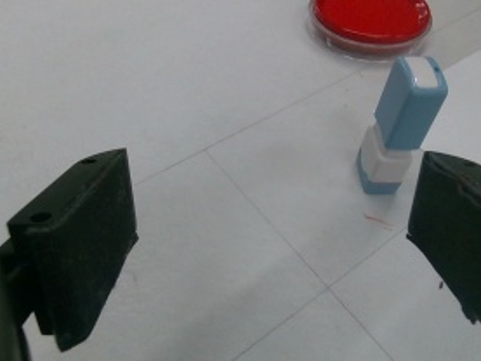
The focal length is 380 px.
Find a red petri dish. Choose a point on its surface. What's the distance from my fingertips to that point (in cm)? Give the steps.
Where the fingertips would meet: at (265, 192), depth ≈ 10.8 cm
Red petri dish: at (363, 26), depth ≈ 23.4 cm
Ahead = object depth - fingertip depth = 23.4 - 10.8 = 12.6 cm
Right of the fingertips ≈ 6.7 cm
Down from the fingertips ≈ -10.9 cm
Straight-line distance = √(ahead² + right² + down²) = √(12.6² + 6.7² + (-10.9)²) = 18.0 cm
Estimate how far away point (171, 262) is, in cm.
15.7
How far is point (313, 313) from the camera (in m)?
0.147
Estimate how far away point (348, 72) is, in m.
0.229
